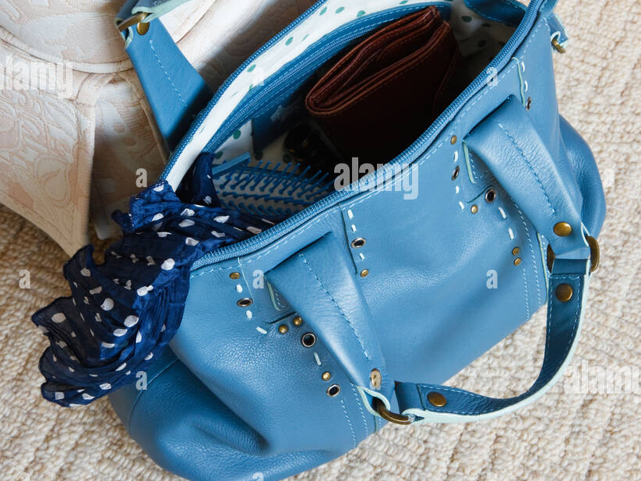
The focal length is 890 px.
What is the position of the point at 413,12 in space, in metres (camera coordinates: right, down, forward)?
(0.07, -0.18, 0.69)

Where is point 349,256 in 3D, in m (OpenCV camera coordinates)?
(0.02, 0.01, 0.58)

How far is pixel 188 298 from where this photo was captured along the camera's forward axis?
0.56m

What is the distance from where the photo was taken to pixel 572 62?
874mm

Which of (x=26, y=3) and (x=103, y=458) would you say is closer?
(x=26, y=3)

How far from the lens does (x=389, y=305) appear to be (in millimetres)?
621

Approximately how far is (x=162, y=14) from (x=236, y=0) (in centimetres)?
11

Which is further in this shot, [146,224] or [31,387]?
[31,387]

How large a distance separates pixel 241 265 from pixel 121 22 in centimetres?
16

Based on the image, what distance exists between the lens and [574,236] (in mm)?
613

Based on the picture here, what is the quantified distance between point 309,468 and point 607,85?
0.47 metres

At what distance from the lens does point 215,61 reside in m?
0.66

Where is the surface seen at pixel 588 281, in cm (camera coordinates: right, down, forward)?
(19, 3, 62)

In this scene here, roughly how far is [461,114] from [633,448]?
341mm

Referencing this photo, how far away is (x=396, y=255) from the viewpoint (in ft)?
1.97

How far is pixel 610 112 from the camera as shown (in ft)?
2.79

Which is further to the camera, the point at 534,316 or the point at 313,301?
the point at 534,316

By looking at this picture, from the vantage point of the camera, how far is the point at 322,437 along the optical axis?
2.15 feet

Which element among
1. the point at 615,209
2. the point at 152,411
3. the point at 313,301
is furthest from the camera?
the point at 615,209

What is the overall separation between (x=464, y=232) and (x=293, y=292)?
0.49 feet

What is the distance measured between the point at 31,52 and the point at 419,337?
335 millimetres

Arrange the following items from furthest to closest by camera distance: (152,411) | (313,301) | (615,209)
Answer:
(615,209) > (152,411) > (313,301)

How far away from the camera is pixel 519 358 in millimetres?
764
